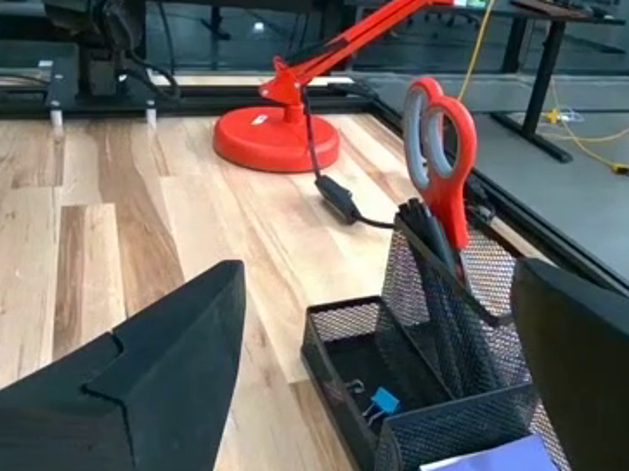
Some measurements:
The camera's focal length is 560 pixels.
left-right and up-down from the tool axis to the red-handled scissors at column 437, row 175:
5.3 centimetres right, 6.1 centimetres down
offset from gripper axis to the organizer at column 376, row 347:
1.7 centimetres right, 17.9 centimetres down
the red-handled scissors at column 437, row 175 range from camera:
34.9 centimetres
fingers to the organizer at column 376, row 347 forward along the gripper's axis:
22.1 centimetres
